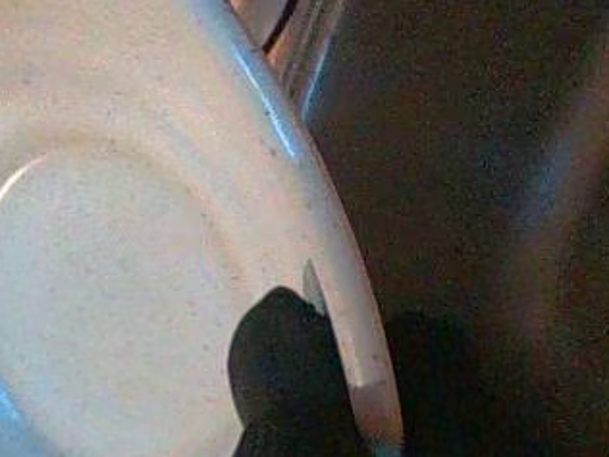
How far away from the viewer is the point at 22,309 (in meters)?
0.15

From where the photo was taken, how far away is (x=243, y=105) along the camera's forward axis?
0.07m

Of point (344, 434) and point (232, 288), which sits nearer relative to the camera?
point (344, 434)

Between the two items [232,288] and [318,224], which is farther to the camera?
[232,288]

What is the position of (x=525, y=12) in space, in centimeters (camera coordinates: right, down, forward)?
(11.2, -10.9, 41.0)

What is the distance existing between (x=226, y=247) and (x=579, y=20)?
0.35m

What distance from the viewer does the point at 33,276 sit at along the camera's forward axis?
0.485ft

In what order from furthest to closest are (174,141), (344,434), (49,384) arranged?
(49,384) > (174,141) > (344,434)

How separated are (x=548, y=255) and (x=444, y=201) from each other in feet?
0.20

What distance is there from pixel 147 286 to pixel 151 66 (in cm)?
4.1

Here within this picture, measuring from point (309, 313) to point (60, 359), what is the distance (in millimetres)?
84

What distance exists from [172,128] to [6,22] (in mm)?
31

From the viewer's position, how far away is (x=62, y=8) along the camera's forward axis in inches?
4.41

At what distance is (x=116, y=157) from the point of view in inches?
5.11

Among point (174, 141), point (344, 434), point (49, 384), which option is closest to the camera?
point (344, 434)

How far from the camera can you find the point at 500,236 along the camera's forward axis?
411 millimetres

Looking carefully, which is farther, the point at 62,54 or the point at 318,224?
the point at 62,54

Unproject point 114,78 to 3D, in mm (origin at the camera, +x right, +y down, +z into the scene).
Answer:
(-28, -22, 118)

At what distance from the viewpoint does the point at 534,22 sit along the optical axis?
412 mm

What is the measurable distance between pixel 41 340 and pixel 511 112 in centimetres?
32.1

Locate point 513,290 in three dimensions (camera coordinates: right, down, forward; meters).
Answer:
(0.107, 0.033, 0.397)

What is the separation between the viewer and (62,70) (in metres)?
0.12

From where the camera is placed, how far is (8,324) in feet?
0.51
